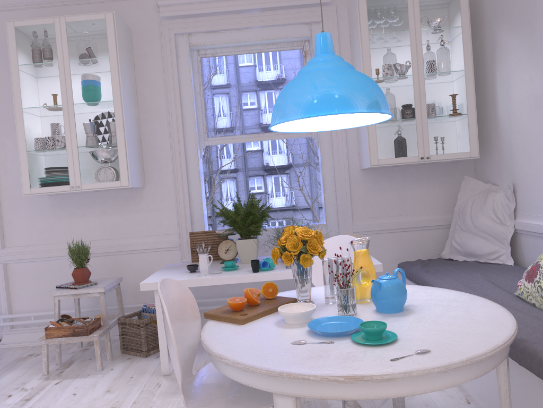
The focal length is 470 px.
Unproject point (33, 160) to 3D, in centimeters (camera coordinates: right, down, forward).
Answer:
(-179, -32, 353)

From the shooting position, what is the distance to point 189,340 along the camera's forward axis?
184cm

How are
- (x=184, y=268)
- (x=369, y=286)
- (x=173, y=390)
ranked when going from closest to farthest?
(x=369, y=286), (x=173, y=390), (x=184, y=268)

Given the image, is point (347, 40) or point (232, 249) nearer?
point (232, 249)

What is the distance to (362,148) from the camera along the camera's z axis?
12.2 ft

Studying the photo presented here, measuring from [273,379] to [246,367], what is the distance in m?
0.09

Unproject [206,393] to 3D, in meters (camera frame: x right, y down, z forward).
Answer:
(-0.23, 0.68, 1.69)

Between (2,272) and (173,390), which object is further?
(2,272)

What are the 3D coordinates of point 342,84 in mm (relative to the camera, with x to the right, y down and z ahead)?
(291, -487, 1917)

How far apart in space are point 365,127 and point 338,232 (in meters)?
0.93

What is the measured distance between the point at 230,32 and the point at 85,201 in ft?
6.09

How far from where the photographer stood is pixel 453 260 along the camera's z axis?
11.8 feet

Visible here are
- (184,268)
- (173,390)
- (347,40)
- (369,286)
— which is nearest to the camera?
(369,286)

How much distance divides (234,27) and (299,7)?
56 centimetres

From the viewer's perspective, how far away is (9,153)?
3.93 meters

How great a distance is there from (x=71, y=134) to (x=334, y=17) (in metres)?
2.28

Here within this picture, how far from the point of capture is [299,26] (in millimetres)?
3905

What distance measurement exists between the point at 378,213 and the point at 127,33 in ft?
8.24

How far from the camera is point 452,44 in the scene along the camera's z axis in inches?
137

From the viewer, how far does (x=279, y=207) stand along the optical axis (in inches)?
286

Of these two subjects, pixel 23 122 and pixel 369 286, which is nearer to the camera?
pixel 369 286

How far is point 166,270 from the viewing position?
133 inches

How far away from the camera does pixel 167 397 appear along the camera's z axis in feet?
8.84
